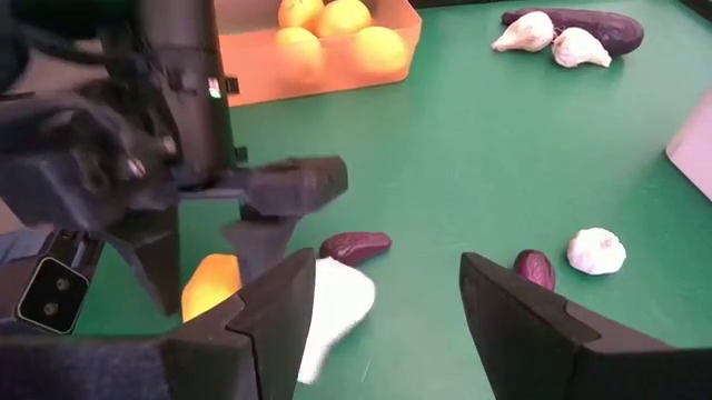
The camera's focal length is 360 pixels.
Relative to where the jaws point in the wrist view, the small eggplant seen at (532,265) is 7.2cm down.
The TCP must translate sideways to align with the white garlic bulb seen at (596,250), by 15.8cm to the right.
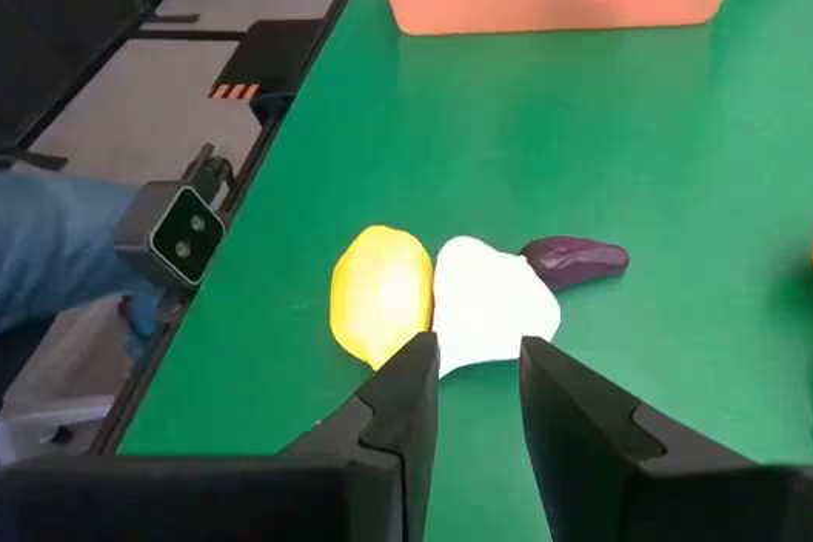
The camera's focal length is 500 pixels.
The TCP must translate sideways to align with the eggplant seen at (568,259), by 5.4cm to the right.
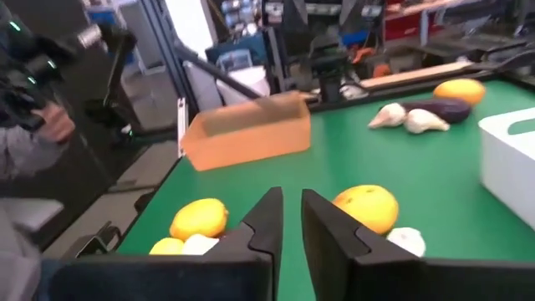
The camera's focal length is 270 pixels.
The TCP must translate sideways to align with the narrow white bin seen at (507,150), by 23.8cm to the right.
